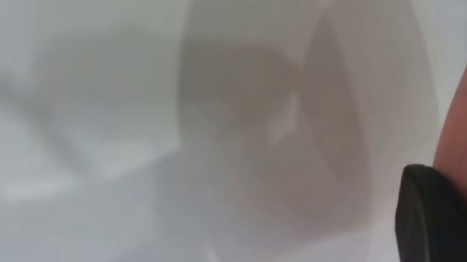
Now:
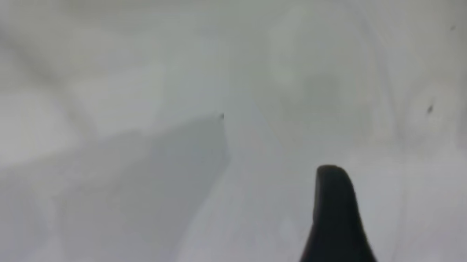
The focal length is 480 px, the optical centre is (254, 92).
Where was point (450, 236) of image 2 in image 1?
out of view
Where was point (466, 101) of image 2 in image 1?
out of view
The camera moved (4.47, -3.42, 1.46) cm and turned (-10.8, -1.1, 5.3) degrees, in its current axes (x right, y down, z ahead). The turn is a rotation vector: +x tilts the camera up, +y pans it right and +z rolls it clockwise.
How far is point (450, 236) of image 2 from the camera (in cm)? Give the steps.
Same point in image 1: out of view, so can't triangulate
Estimated depth: about 33.7 cm
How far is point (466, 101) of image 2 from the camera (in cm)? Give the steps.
Same point in image 1: out of view, so can't triangulate
Estimated depth: about 34.9 cm
